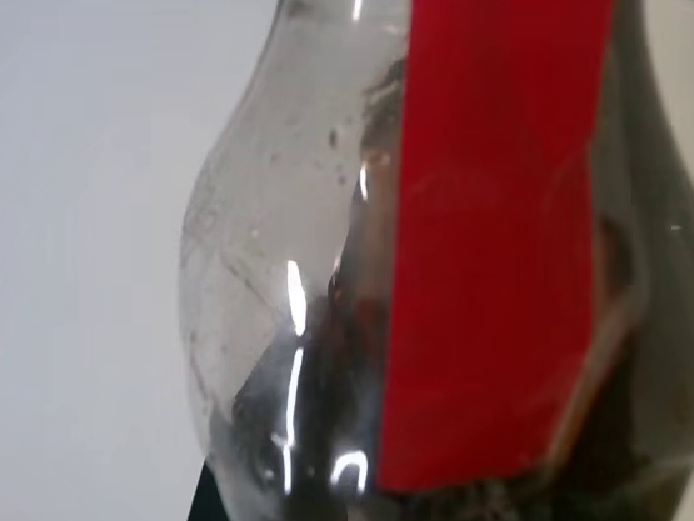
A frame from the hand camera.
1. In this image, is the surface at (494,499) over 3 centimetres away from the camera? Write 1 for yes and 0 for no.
1
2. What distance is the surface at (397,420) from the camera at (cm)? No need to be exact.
12 centimetres.
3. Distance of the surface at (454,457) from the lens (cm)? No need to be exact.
10 centimetres.
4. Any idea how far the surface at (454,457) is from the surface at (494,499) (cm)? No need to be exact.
4 centimetres.
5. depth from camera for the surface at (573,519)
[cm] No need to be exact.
6 centimetres.
